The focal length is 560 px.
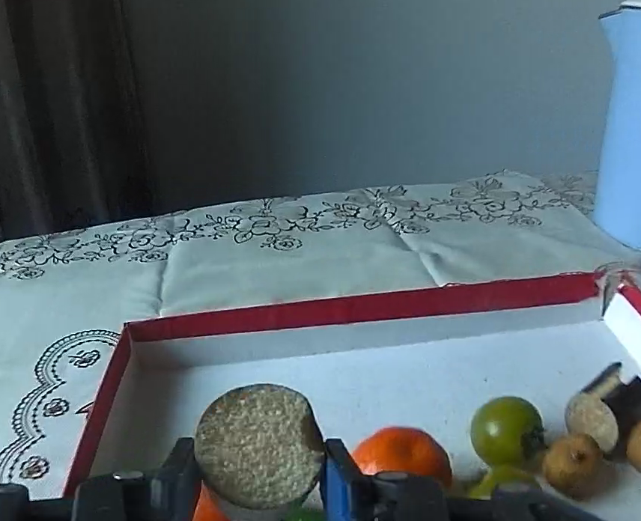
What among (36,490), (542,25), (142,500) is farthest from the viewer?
(542,25)

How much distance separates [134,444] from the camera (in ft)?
0.86

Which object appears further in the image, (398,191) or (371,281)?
(398,191)

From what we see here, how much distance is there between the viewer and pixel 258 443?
0.431ft

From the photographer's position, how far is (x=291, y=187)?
48.31 inches

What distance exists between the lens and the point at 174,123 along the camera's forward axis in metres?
1.22

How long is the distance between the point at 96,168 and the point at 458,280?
3.151 feet

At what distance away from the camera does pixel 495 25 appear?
100.9cm

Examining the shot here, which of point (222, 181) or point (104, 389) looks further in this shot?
point (222, 181)

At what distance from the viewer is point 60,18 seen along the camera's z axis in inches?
38.37

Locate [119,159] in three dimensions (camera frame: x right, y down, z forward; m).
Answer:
(-0.463, -0.245, 1.234)

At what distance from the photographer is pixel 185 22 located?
44.13 inches

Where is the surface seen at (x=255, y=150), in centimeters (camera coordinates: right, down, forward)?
(-13.9, -24.2, 121.0)

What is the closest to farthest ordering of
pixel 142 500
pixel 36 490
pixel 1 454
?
1. pixel 142 500
2. pixel 36 490
3. pixel 1 454

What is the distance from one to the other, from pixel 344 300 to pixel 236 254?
17.4 cm

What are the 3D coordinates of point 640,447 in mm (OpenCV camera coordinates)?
(154, 83, 222)

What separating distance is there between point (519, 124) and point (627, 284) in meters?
0.84

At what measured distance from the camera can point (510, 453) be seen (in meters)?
0.23

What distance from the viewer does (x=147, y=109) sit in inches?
48.21

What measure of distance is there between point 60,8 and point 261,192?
601 mm

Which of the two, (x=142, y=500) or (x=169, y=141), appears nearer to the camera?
(x=142, y=500)

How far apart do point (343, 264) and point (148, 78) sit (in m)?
0.95

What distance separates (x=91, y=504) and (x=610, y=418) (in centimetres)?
23.0
